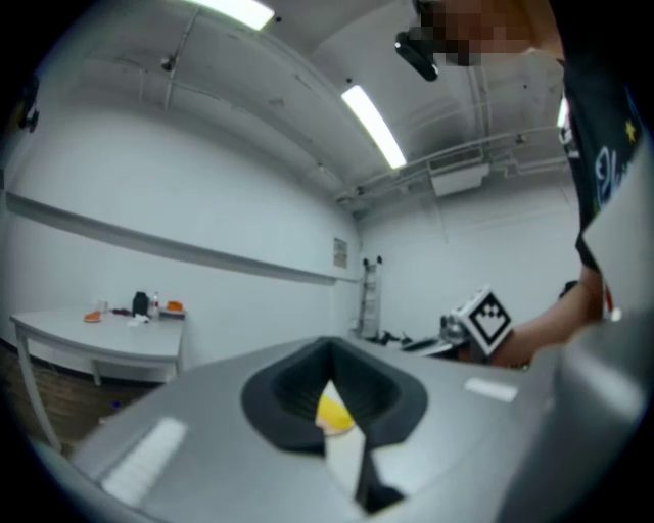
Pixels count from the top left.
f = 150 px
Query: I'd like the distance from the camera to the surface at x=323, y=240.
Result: Around 104 in.
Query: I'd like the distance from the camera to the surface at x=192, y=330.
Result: Around 46 in.
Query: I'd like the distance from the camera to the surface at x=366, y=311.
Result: Around 120 in.
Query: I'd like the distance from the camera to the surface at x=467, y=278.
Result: Around 79 in.
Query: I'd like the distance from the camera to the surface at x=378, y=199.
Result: Around 133 in.
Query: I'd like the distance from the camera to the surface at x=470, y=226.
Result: Around 82 in.
